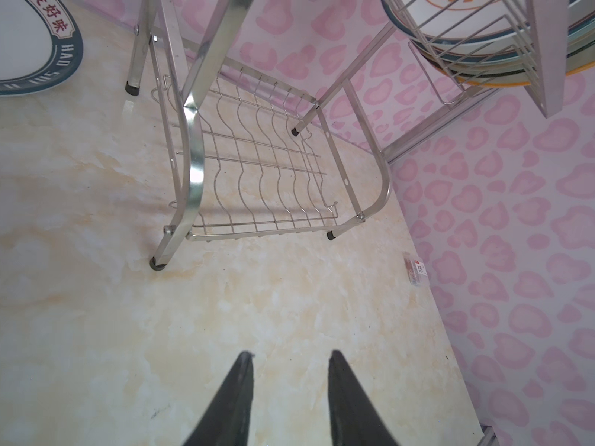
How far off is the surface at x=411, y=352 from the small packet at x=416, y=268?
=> Around 188 mm
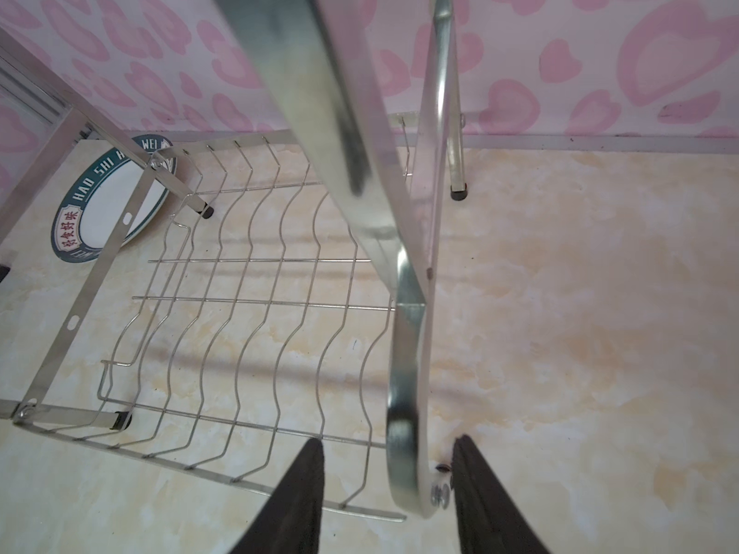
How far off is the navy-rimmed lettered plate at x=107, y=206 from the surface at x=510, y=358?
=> Around 561 mm
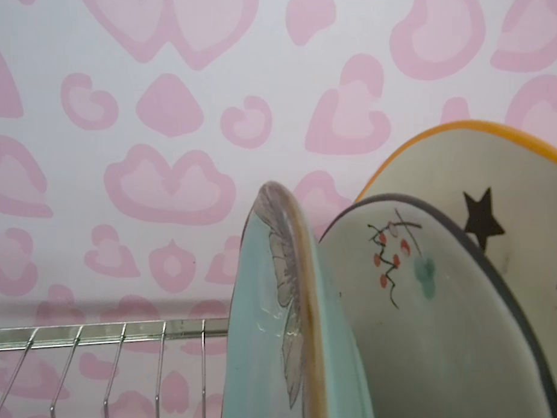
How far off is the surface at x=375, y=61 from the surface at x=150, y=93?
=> Around 171 mm
